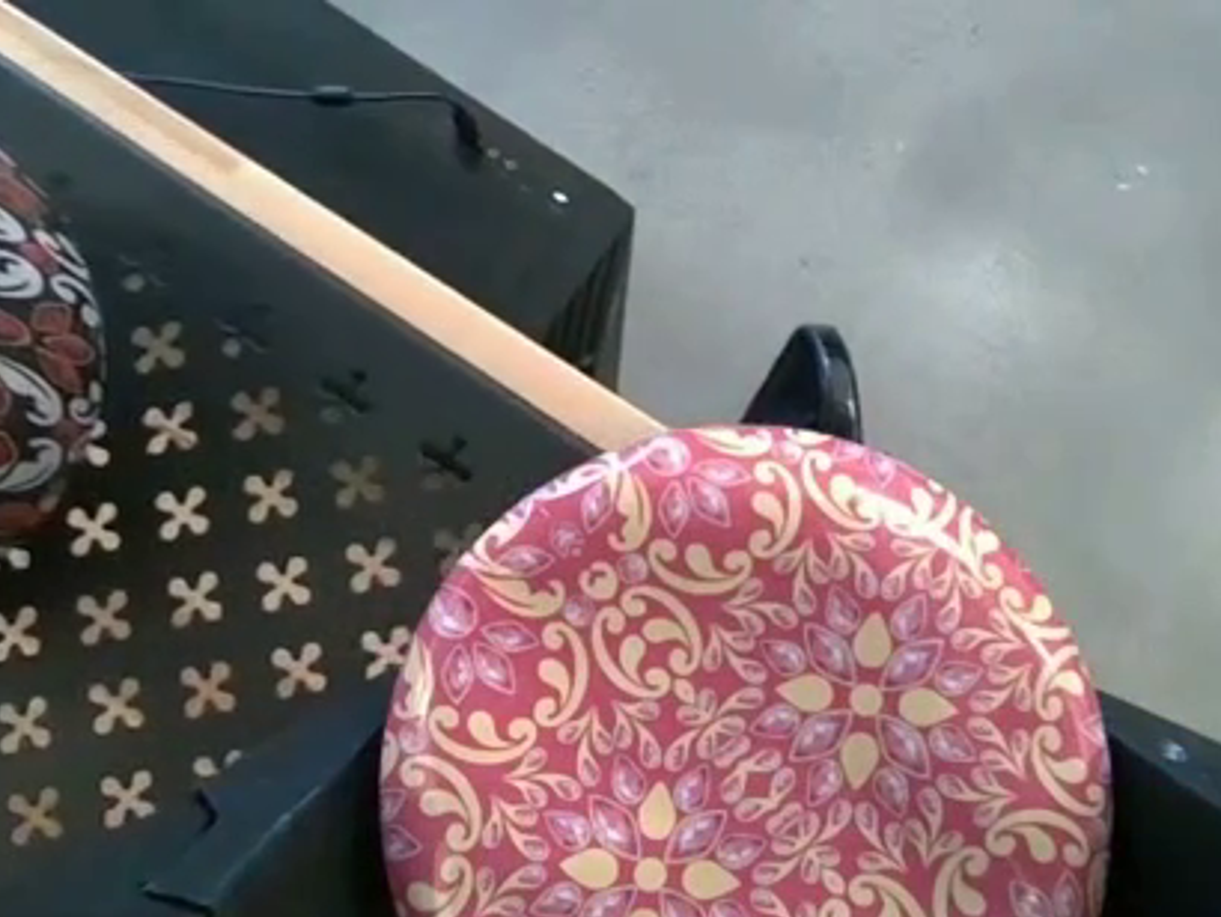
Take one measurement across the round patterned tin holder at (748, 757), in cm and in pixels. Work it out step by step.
Real span ≈ 6.1 cm
Opposite edges: (385, 750), (1106, 750)
Span in pixels = 1106 − 385 = 721 px
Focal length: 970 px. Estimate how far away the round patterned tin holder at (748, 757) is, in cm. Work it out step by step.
Distance from the camera = focal length × real span ÷ span in pixels = 970 × 6.1 ÷ 721 = 8.2 cm
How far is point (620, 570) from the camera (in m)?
0.082
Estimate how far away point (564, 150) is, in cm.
114.0
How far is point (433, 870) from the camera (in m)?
0.079
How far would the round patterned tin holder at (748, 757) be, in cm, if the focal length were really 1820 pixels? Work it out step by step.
Distance from the camera = focal length × real span ÷ span in pixels = 1820 × 6.1 ÷ 721 = 15.4 cm
